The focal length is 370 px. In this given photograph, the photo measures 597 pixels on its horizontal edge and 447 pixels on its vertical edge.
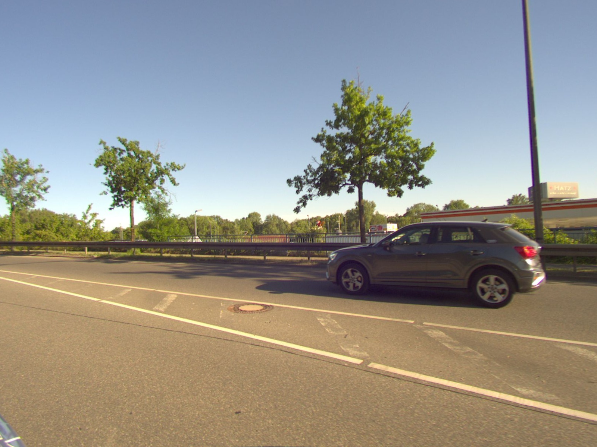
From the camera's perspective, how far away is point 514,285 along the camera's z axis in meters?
6.44

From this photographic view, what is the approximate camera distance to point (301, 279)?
33.9ft

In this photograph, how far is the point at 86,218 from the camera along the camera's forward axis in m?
28.3

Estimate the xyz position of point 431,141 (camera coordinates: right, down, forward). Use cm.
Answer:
(476, -287, 1362)

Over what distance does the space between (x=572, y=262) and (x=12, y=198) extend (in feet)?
103

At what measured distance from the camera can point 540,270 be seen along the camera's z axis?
6283 mm

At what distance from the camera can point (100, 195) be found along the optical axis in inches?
755

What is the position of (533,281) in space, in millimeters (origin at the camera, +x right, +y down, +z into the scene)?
(3843, 930, 6344)

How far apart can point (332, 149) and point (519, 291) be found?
8825mm

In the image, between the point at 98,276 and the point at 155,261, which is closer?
the point at 98,276

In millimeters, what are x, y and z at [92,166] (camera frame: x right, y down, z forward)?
(-9761, -2634, 17077)

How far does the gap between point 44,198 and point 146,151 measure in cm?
1390

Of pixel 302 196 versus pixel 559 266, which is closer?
pixel 559 266

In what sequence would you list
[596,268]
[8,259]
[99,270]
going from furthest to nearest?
[8,259]
[99,270]
[596,268]

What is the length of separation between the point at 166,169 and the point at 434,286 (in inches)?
697

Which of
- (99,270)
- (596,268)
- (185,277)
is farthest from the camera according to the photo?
(99,270)

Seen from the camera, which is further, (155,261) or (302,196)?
(155,261)

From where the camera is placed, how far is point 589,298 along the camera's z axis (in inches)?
235

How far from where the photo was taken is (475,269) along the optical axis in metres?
6.74

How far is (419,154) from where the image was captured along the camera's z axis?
1352 cm

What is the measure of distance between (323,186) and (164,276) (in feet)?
22.2

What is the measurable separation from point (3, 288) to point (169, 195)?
43.9ft

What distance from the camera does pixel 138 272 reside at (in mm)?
12481
